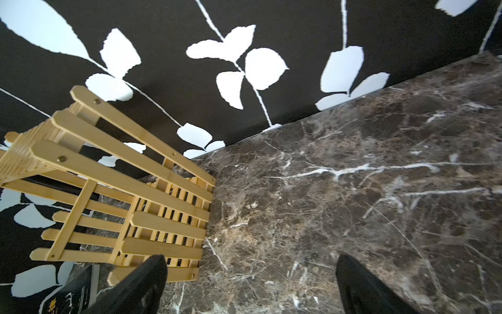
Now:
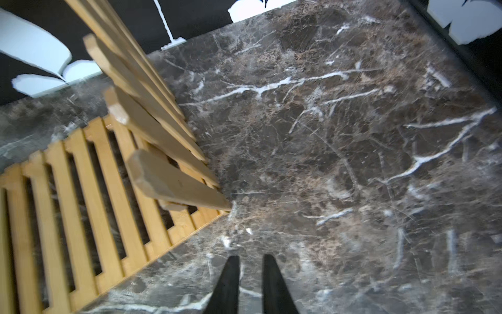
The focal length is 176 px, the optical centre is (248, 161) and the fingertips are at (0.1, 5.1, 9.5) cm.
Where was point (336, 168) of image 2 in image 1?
[415, 267]
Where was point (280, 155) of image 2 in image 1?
[352, 237]
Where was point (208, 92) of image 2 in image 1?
[293, 169]
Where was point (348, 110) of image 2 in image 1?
[436, 206]
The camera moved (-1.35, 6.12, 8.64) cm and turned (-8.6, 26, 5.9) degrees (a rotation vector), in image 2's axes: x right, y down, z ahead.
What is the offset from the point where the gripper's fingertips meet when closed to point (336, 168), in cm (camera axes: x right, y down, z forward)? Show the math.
Same point in image 1: (415, 267)
Lens distortion: small, but non-square pixels can throw off triangulation
Estimated depth ≈ 23.1 cm
Right of the camera = (x − centre x) × depth / focal length = (336 − 248) × 23.1 / 176 = 11.6 cm
Down from the camera = (y − centre y) × depth / focal length = (168 − 161) × 23.1 / 176 = 0.9 cm
From the fingertips = (right, down, depth) − fingertips = (11.6, 0.9, 23.1) − (0.1, 5.1, 9.5) = (11.5, -4.2, 13.6) cm
Between the fingers? no
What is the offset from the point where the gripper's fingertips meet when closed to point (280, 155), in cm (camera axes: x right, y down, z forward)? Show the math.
Same point in image 1: (352, 237)
Lens distortion: small, but non-square pixels can throw off triangulation
Estimated depth ≈ 24.2 cm
Right of the camera ≈ 4.3 cm
Down from the camera ≈ -0.7 cm
From the fingertips = (right, down, depth) − fingertips = (4.3, -0.7, 24.2) − (0.1, 5.1, 9.5) = (4.2, -5.8, 14.7) cm
Between the fingers? no
